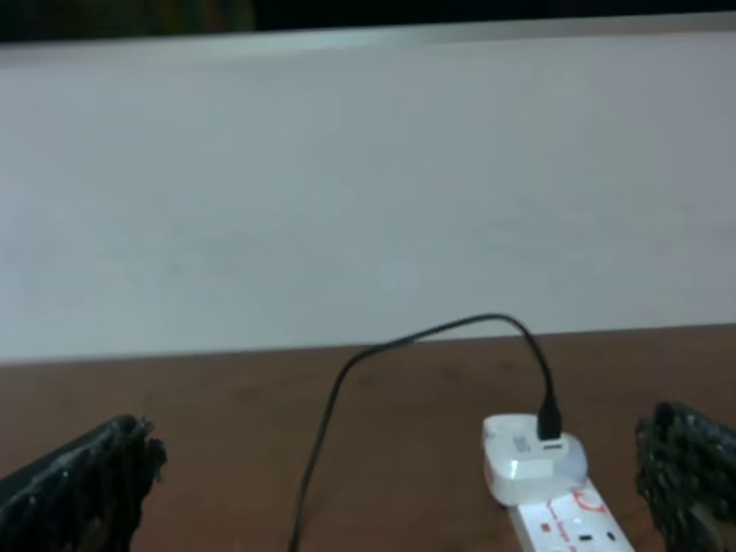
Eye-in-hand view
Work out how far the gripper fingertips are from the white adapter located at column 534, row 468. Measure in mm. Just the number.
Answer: 281
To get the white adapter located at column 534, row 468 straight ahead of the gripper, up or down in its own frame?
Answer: down
